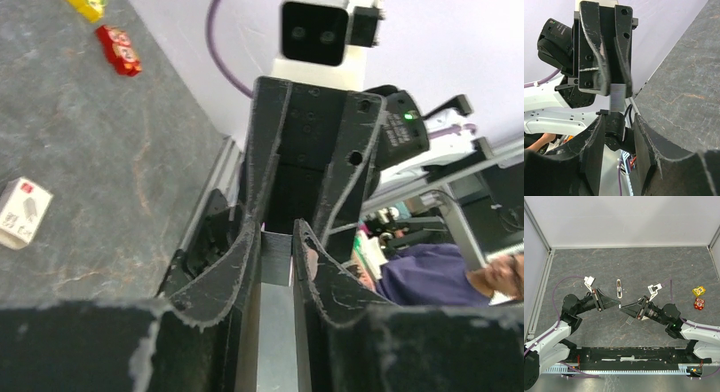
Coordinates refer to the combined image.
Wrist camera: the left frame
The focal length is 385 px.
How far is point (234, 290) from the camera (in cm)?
8.2
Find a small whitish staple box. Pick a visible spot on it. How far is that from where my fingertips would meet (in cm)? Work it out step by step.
Where the fingertips would meet: at (276, 228), depth ≈ 14.9 cm
Small whitish staple box: at (17, 213), depth ≈ 30.6 cm
Ahead = object depth - fingertip depth = 30.6 - 14.9 = 15.7 cm
Right of the fingertips ≈ -21.1 cm
Down from the fingertips ≈ 0.8 cm
Straight-line distance = √(ahead² + right² + down²) = √(15.7² + (-21.1)² + 0.8²) = 26.3 cm
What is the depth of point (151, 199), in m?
0.499
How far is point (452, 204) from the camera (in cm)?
105.7
